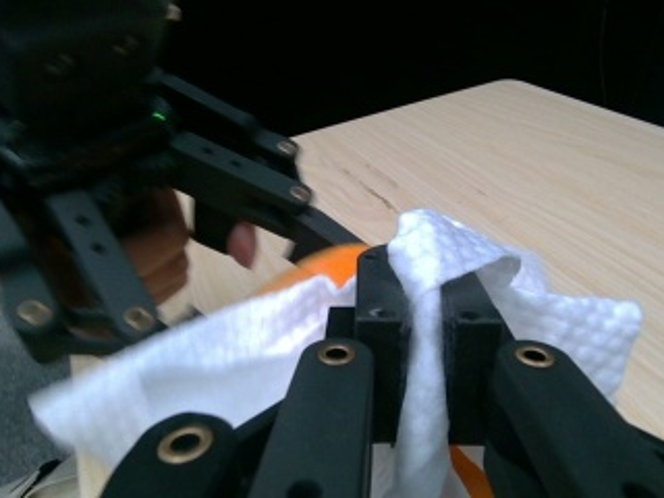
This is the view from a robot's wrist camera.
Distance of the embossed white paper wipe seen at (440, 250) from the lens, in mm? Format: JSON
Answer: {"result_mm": 91}
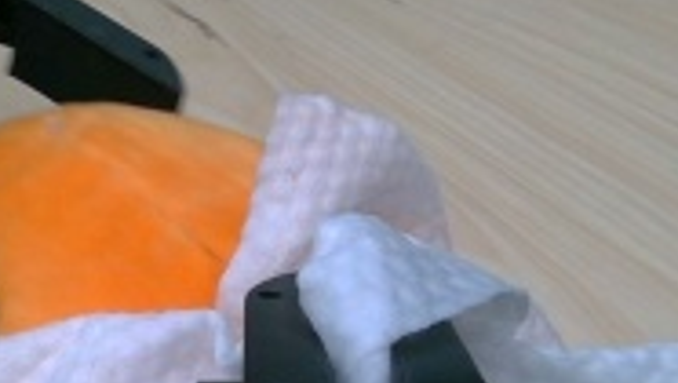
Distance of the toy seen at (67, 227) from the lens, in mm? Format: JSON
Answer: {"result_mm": 108}
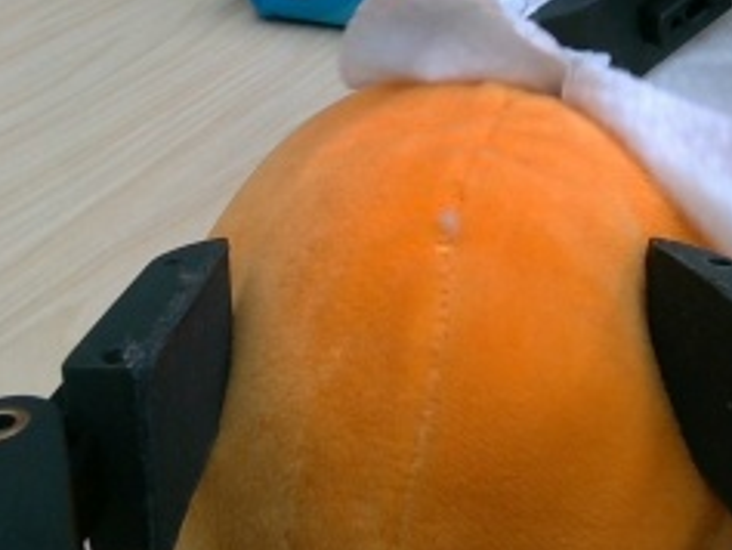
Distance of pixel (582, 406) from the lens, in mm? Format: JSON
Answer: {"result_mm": 79}
